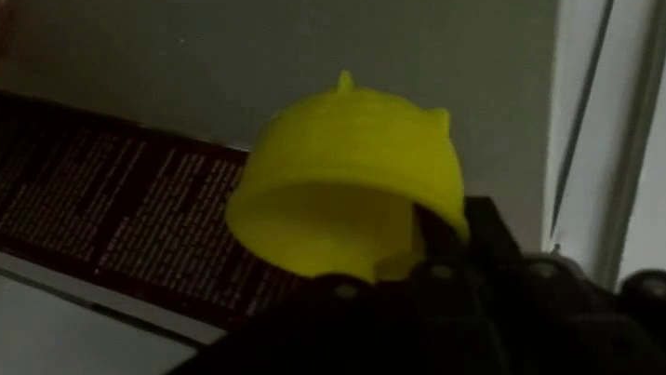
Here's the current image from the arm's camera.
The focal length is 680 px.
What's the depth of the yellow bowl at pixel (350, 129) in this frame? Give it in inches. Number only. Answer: 5.7
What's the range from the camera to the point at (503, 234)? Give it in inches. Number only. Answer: 5.7
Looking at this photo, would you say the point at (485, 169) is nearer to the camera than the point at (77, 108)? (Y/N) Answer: Y
